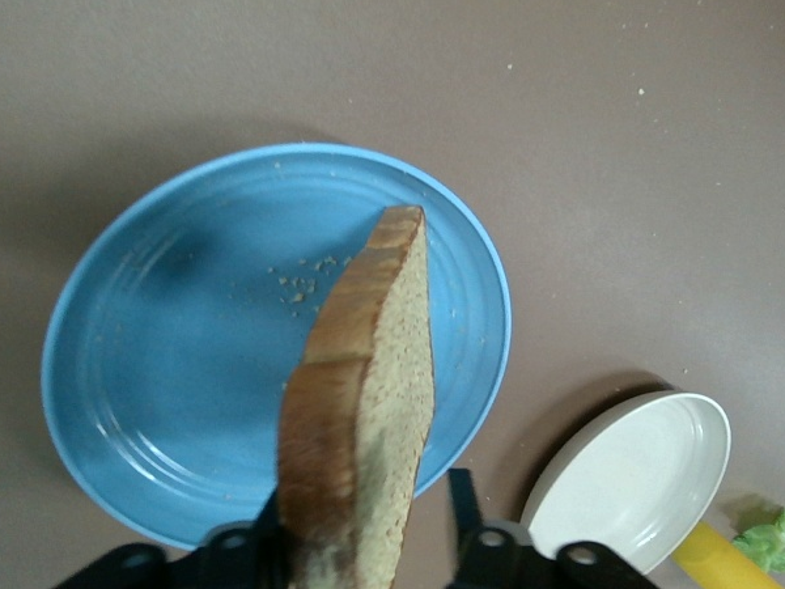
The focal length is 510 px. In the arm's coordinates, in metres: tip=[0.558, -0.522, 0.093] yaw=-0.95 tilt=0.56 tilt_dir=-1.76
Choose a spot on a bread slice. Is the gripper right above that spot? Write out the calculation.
Bread slice: at (356, 416)
Spot straight below the gripper: (376, 495)
Error right in the picture ≈ -0.013 m
Error up in the picture ≈ 0.064 m
Picture right, in the arm's axes = (cos(yaw), sin(yaw)) = (cos(-0.95), sin(-0.95)) = (0.582, -0.813)
Picture up, in the arm's axes = (-sin(yaw), cos(yaw)) = (0.813, 0.582)
Move = error right · picture right + error up · picture up = -0.013 · (0.582, -0.813) + 0.064 · (0.813, 0.582) = (0.044, 0.048) m
Goal = tip + move = (0.558, -0.522) + (0.044, 0.048) = (0.602, -0.474) m
Length of the move = √(0.044² + 0.048²) = 0.065 m
Lined up (within 0.02 m)? 0.065 ≥ 0.02, so no
